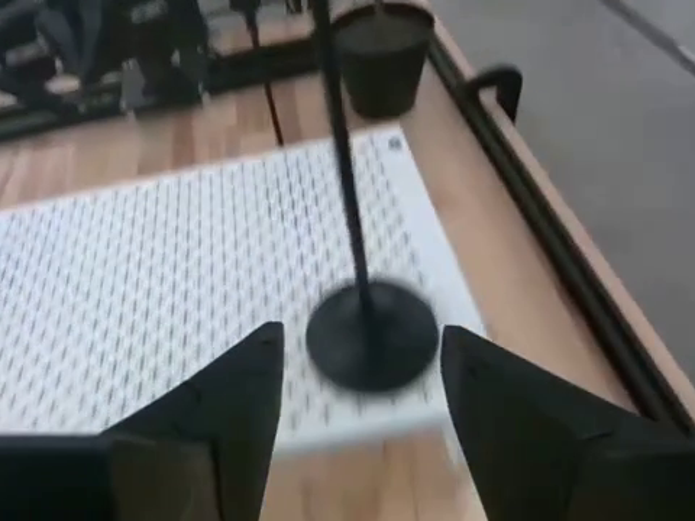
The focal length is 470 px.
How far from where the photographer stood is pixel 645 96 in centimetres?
176.1

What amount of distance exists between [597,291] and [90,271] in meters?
0.373

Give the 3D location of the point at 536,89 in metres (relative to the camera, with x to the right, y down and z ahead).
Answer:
(0.719, -0.656, 1.845)

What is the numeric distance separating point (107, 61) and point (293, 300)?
30.7cm

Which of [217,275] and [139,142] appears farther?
[139,142]

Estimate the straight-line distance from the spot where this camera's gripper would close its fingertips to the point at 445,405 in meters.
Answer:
0.129

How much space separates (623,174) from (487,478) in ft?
5.617

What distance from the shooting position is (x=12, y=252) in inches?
12.12

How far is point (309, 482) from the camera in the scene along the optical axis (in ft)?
1.084

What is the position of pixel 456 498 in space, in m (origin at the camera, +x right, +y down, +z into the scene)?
(0.073, 0.160, 0.318)

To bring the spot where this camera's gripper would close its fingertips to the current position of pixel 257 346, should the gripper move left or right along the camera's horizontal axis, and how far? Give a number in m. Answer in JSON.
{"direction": "left", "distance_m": 0.021}

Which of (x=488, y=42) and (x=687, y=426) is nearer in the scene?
(x=687, y=426)

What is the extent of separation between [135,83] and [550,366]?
60.8cm

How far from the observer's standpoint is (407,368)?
22.5 cm

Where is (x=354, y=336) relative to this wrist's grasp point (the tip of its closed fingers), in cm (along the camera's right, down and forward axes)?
(-0.1, 1.8, 12.2)

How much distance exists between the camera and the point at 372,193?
1.018 ft

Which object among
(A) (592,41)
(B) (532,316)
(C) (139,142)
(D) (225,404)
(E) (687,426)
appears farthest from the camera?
(A) (592,41)

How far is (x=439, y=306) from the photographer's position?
24.9cm

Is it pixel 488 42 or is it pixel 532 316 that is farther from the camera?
pixel 488 42

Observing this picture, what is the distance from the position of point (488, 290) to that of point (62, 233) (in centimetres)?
33.4

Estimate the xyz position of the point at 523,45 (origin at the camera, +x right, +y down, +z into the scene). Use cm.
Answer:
(73.8, -90.6, 203.0)

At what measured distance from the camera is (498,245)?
1.427 ft

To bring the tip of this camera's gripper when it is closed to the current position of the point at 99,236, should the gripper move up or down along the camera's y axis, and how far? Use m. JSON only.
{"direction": "up", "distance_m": 0.036}

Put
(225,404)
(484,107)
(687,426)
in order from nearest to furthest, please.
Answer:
(225,404) → (687,426) → (484,107)

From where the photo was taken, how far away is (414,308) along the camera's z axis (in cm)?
24.2

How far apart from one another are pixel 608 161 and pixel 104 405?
1.706m

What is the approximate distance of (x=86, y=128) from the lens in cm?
62.3
